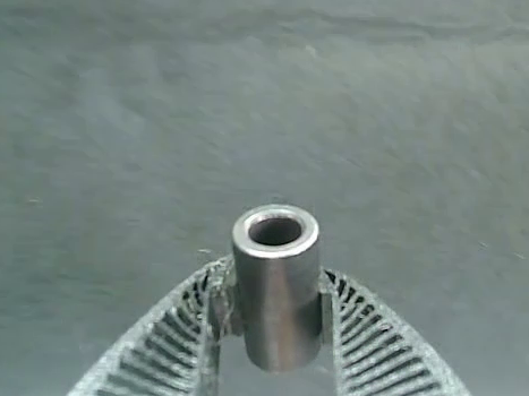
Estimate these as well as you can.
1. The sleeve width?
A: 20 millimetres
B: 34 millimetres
A
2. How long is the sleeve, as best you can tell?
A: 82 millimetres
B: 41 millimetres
B
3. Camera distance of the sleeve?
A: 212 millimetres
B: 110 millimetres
B
